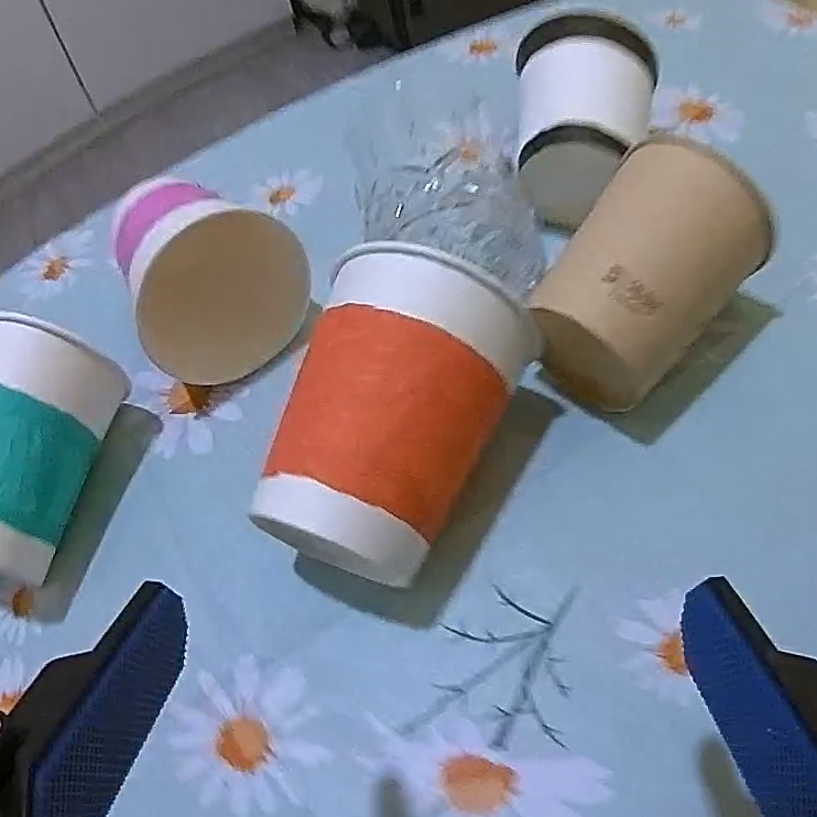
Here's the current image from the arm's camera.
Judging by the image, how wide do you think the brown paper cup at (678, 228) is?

The span of the brown paper cup at (678, 228) from edge to edge is 5.5 cm.

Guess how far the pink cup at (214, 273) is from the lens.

From the lens, the pink cup at (214, 273) is about 24.7 cm away.

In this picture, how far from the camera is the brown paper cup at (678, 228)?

In camera coordinates, the brown paper cup at (678, 228) has a depth of 21.5 cm.

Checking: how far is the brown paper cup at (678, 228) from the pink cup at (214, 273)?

Measured in 3D, the distance from the brown paper cup at (678, 228) to the pink cup at (214, 273) is 17.0 cm.

